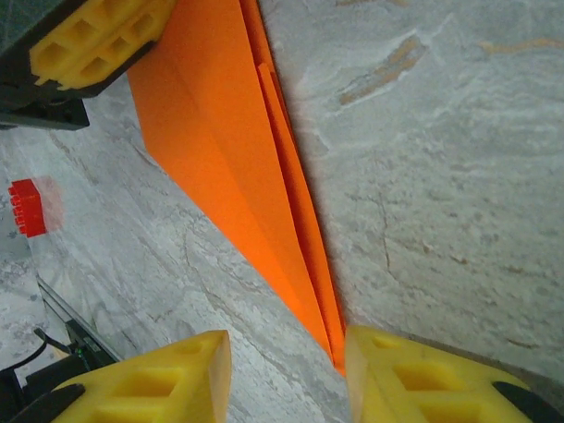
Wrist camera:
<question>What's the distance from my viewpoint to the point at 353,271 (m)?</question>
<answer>The point at 353,271 sits about 0.105 m away.</answer>
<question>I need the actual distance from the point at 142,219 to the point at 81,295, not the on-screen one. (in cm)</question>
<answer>~24.0 cm</answer>
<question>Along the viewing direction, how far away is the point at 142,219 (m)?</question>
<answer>About 0.208 m.</answer>
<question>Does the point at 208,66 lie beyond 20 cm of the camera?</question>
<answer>no</answer>
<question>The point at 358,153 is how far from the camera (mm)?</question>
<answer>That's 93 mm.</answer>
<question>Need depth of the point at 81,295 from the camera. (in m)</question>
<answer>That's 0.387 m.</answer>
